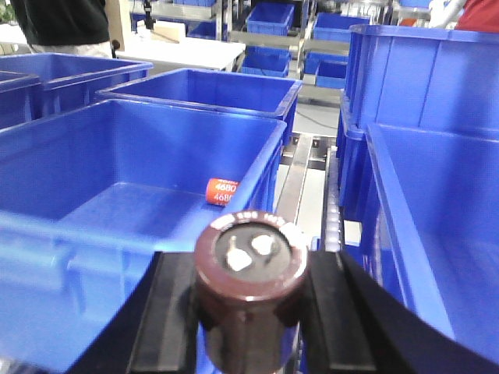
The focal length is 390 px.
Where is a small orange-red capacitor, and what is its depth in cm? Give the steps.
Location: (222, 191)
Endpoints: (219, 205), (224, 179)
Size in the image = sqrt((224 - 219)**2 + (205 - 179)**2) = 26 px
Actual size ~ 4.5 cm
Depth = focal length * actual size / size in the image = 390 * 4.5 / 26 = 67.5 cm
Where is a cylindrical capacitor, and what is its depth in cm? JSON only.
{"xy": [250, 300], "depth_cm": 8.6}
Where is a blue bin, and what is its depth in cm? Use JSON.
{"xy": [156, 152], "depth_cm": 69.7}
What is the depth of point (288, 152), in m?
1.120
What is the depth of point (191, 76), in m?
1.103
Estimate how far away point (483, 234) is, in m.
0.603
